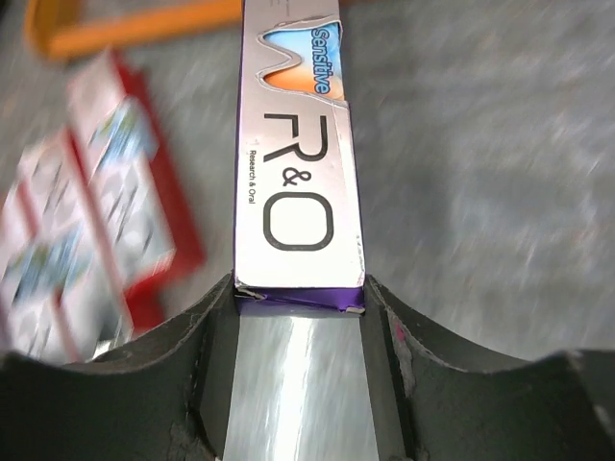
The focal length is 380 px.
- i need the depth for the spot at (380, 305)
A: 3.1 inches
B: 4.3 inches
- B: 4.3 inches
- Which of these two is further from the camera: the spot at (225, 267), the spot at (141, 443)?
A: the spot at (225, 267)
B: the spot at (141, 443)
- A: the spot at (225, 267)
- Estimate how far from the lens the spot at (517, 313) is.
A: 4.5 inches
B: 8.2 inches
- B: 8.2 inches
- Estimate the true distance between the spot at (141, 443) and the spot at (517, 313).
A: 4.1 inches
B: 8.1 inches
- B: 8.1 inches
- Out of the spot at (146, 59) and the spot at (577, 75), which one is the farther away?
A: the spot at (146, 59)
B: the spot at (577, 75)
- A: the spot at (146, 59)
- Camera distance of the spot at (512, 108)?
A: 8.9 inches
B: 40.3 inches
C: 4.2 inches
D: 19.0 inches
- A: 8.9 inches
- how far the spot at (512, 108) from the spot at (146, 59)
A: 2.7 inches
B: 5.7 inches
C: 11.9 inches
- C: 11.9 inches
